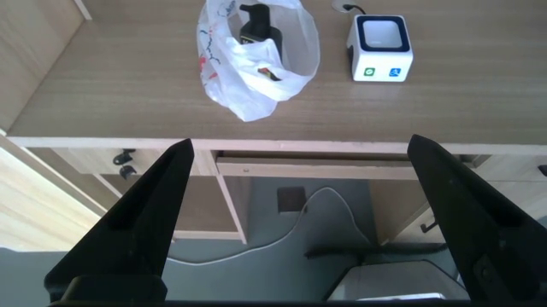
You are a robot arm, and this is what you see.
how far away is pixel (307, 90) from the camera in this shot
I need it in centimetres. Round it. 49 cm.
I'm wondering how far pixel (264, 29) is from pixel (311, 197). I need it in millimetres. 806 mm.
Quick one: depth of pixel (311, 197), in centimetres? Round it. 113 cm.
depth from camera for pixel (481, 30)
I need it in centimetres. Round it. 59 cm.
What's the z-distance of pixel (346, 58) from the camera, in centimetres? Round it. 54 cm.
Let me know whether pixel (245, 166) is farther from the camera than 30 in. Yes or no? No.
